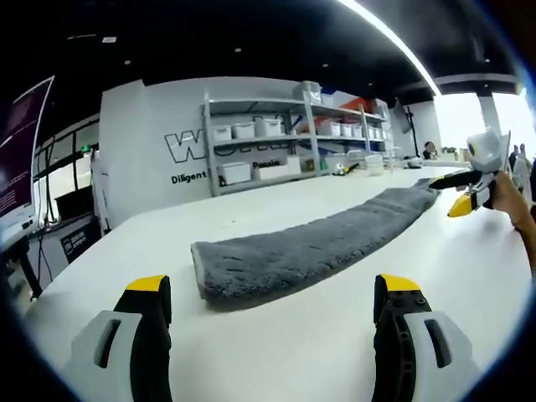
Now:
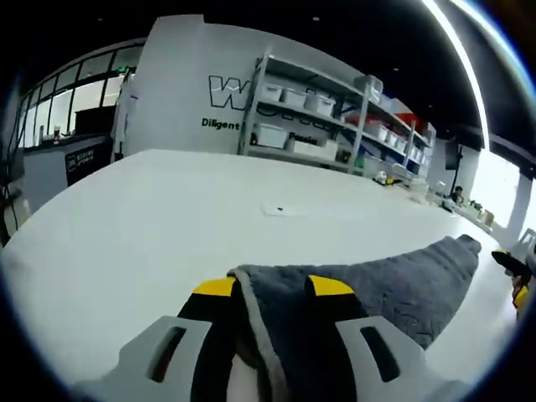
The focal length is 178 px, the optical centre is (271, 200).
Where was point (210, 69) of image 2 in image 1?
[163, 129]
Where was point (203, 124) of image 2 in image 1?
[174, 182]
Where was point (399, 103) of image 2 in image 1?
[341, 94]
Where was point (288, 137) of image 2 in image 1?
[252, 168]
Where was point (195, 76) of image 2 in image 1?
[152, 140]
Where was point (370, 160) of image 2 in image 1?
[333, 158]
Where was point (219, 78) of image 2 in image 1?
[173, 135]
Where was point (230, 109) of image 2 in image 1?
[193, 160]
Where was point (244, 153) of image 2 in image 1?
[217, 196]
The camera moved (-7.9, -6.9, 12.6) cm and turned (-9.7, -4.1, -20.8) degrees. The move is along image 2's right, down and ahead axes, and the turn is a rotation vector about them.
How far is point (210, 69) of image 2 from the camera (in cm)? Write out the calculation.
In image 1: (163, 129)
Lens distortion: too large to triangulate
Estimated depth ≈ 186.2 cm
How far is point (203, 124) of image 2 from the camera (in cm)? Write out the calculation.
In image 1: (174, 182)
Lens distortion: too large to triangulate
Estimated depth ≈ 217.4 cm
